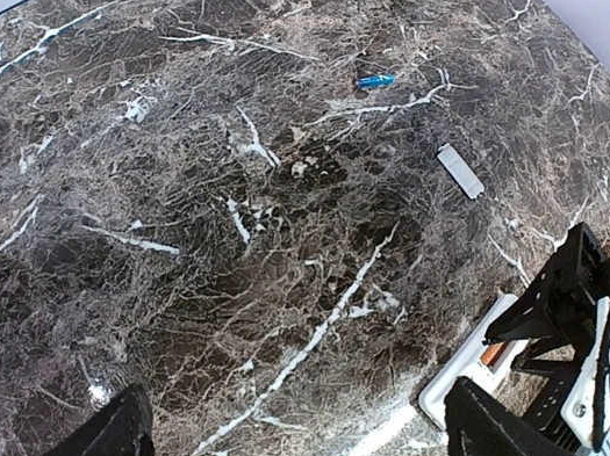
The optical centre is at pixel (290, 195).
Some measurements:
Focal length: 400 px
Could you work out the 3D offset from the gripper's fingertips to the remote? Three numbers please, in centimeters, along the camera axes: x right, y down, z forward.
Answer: (14.2, 8.1, 18.8)
